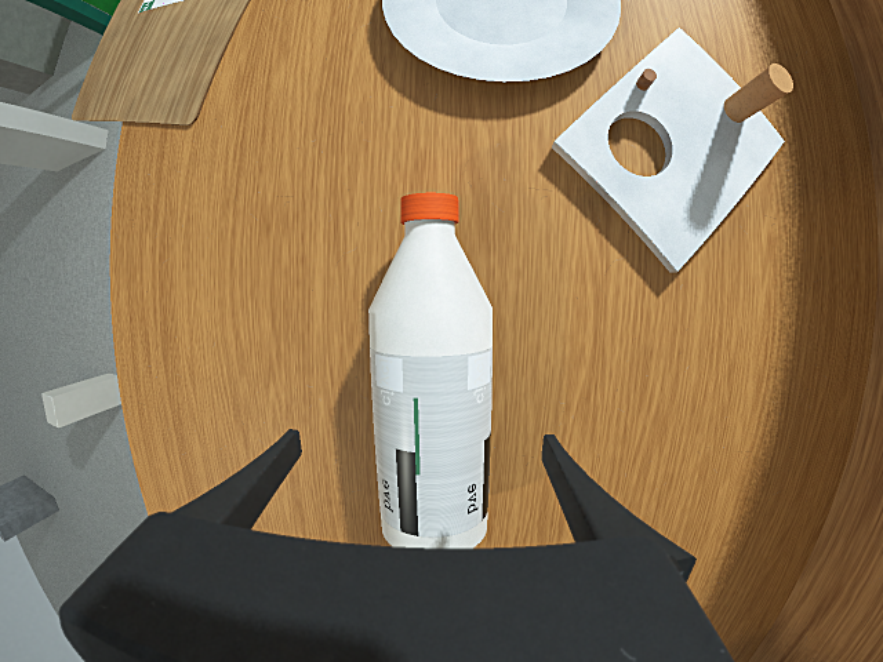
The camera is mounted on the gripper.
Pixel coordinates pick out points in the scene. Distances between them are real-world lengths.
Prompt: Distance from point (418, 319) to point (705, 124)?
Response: 214 millimeters

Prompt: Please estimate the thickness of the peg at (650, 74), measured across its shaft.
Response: 9 millimeters

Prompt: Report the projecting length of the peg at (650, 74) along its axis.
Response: 15 millimeters

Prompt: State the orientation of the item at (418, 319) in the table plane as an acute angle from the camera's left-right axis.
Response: 89 deg

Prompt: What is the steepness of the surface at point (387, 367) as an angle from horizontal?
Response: 32 deg

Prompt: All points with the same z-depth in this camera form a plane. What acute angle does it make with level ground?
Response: 11 deg

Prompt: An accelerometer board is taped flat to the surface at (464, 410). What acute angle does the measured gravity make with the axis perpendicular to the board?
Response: 38 deg

